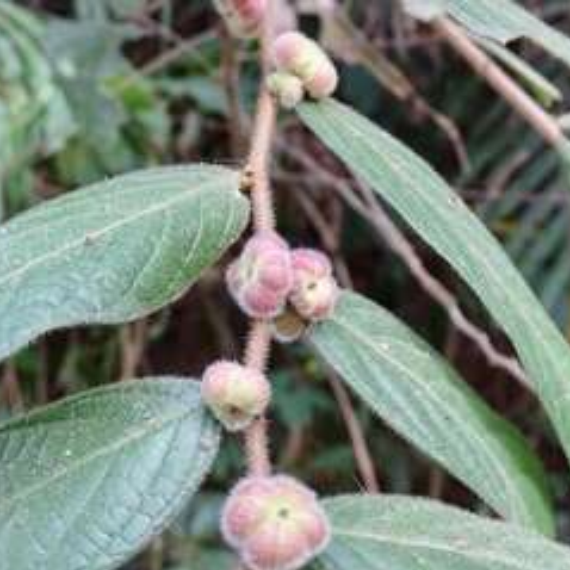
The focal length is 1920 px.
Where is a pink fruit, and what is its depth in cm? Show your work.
Pixel: (275, 525)
Endpoints: (232, 492), (313, 556)
Apparent span = √((313 − 232)² + (556 − 492)²) = 103 px
Physical span ≈ 1.0 cm
Depth = focal length × physical span ÷ apparent span = 1920 × 1.0 ÷ 103 = 18.6 cm
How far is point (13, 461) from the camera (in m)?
0.189
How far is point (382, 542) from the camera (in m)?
0.196
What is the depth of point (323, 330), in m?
0.206
